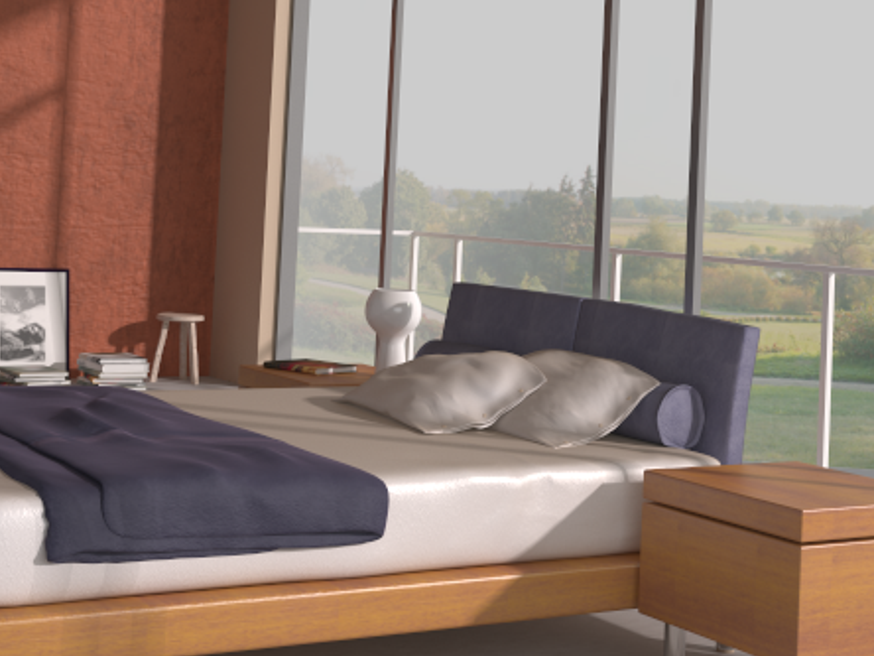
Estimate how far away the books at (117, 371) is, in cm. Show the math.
Edges: (81, 370), (147, 370)
True size ~ 32.3 cm
Size in the image = 147 - 81 = 66 px
Focal length ~ 1750 px
Distance from the camera = focal length * true size / size in the image = 1750 * 32.3 / 66 = 856.4 cm
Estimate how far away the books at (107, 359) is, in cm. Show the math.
Edges: (76, 360), (146, 359)
True size ~ 34.2 cm
Size in the image = sqrt((146 - 76)**2 + (360 - 359)**2) = 70 px
Distance from the camera = focal length * true size / size in the image = 1750 * 34.2 / 70 = 855.0 cm
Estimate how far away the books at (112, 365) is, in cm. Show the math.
Edges: (76, 364), (149, 366)
True size ~ 35.7 cm
Size in the image = sqrt((149 - 76)**2 + (366 - 364)**2) = 73 px
Distance from the camera = focal length * true size / size in the image = 1750 * 35.7 / 73 = 855.8 cm
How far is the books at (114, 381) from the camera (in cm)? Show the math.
Edges: (81, 379), (148, 381)
True size ~ 32.5 cm
Size in the image = sqrt((148 - 81)**2 + (381 - 379)**2) = 67 px
Distance from the camera = focal length * true size / size in the image = 1750 * 32.5 / 67 = 848.9 cm
